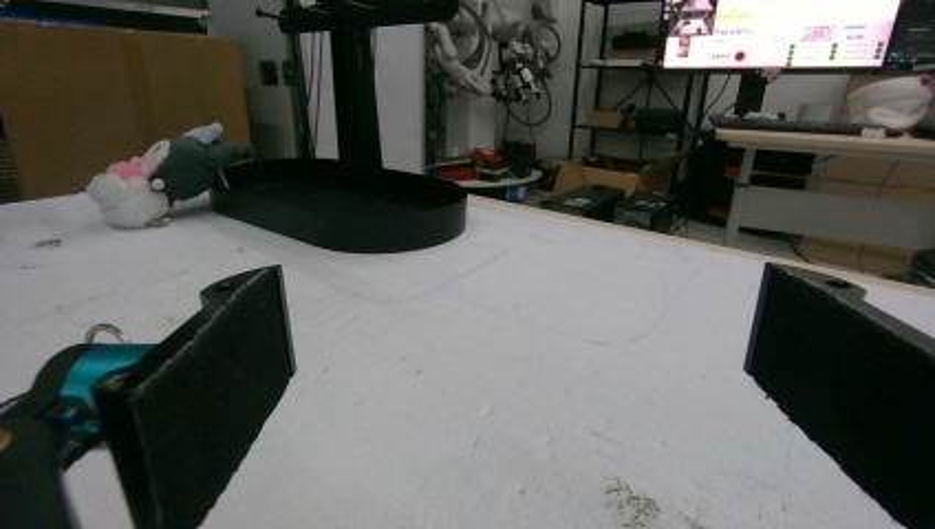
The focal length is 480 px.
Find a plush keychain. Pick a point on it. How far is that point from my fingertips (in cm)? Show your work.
Where the fingertips would meet: at (505, 291), depth ~ 11.2 cm
Plush keychain: at (144, 186), depth ~ 41.1 cm
Forward = object depth - fingertip depth = 41.1 - 11.2 = 29.9 cm
Right of the fingertips ~ -28.8 cm
Down from the fingertips ~ -7.3 cm
Total distance = sqrt(forward**2 + right**2 + down**2) = sqrt(29.9**2 + (-28.8)**2 + (-7.3)**2) = 42.2 cm
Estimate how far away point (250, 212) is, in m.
0.427
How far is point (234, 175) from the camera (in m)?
0.542
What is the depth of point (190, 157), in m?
0.425
